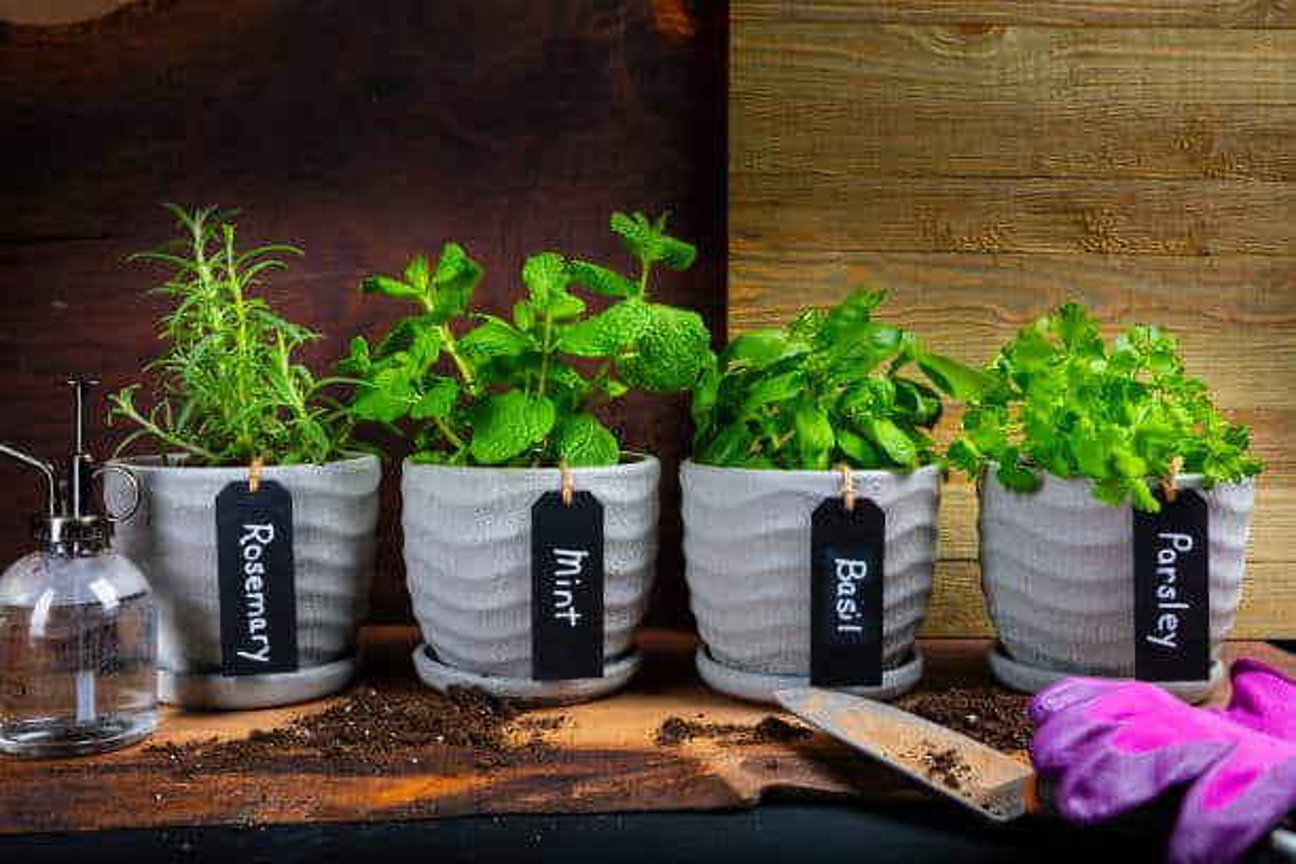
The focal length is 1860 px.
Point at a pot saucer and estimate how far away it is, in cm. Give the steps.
Pixel: (1051, 676)
Edge pixels: (992, 670), (1216, 687)
Size in the image = √((1216 - 992)² + (687 - 670)²) = 225 px
Physical size ≈ 11.8 cm
Distance from the camera = focal length × physical size / size in the image = 1860 × 11.8 / 225 = 97.5 cm
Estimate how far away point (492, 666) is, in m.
0.95
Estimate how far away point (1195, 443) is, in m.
0.94
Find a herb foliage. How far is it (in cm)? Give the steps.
Pixel: (526, 354)
Edge pixels: (356, 392), (699, 316)
Size in the image = √((699 - 356)² + (392 - 316)²) = 351 px
Physical size ≈ 18.1 cm
Distance from the camera = focal length × physical size / size in the image = 1860 × 18.1 / 351 = 95.9 cm
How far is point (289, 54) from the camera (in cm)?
109.5
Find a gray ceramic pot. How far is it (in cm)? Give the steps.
Pixel: (195, 577)
Edge pixels: (153, 587), (371, 562)
Size in the image = √((371 - 153)² + (587 - 562)²) = 219 px
Physical size ≈ 11.2 cm
Distance from the camera = focal length × physical size / size in the image = 1860 × 11.2 / 219 = 95.1 cm
